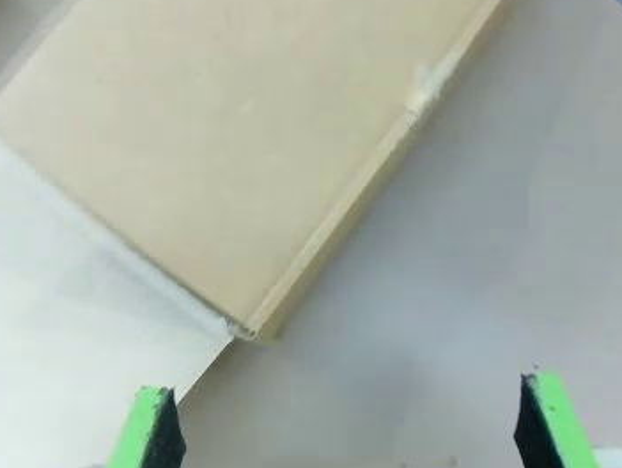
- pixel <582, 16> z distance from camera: 13.1 in
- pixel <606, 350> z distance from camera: 11.7 in
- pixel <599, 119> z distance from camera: 12.6 in
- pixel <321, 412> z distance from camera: 12.2 in
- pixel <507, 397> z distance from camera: 11.8 in
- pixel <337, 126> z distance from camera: 9.3 in
